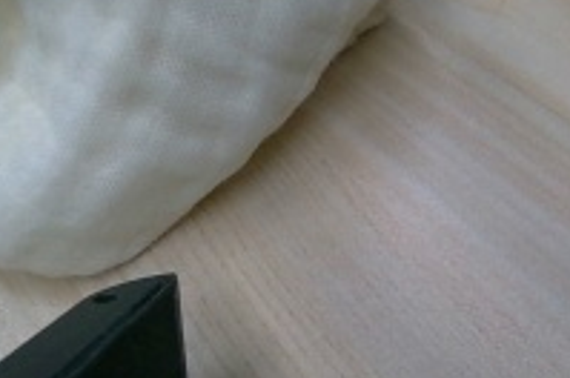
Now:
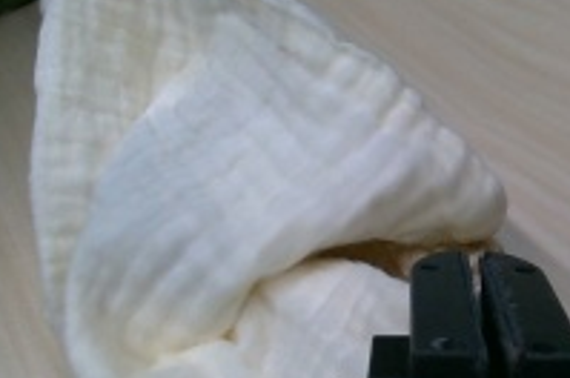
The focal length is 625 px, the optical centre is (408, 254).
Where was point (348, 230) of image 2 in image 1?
out of view
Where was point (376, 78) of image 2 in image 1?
out of view
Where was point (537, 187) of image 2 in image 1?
out of view
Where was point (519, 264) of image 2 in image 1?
on the gripper
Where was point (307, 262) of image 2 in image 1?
out of view
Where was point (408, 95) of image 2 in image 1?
out of view
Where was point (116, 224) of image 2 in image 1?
out of view
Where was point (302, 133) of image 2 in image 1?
out of view
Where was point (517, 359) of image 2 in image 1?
on the gripper
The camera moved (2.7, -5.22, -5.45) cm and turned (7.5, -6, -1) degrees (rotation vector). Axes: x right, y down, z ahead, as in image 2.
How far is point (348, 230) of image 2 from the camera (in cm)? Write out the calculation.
In image 1: out of view, so can't triangulate
Depth ≈ 13.5 cm
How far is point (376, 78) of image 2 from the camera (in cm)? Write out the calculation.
In image 1: out of view, so can't triangulate
Depth ≈ 14.9 cm
